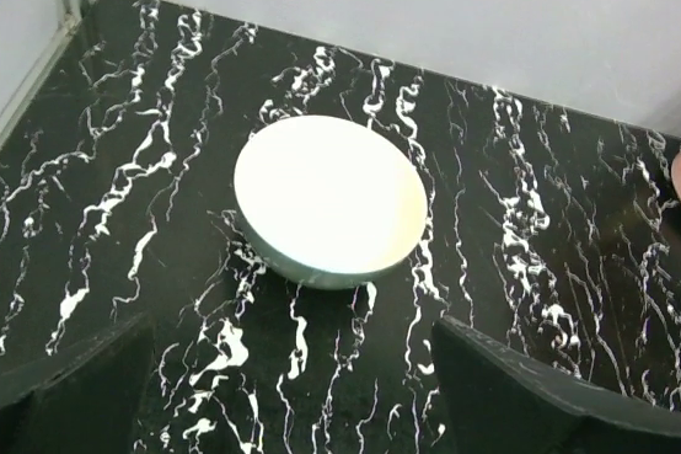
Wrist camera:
Input: sideways move needed to align with the round cream bowl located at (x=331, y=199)? Use centimetres.
Output: Right by 3.0 centimetres.
Input: Depth estimate for the round cream bowl, please. Use centimetres.
Output: Roughly 42.2 centimetres.
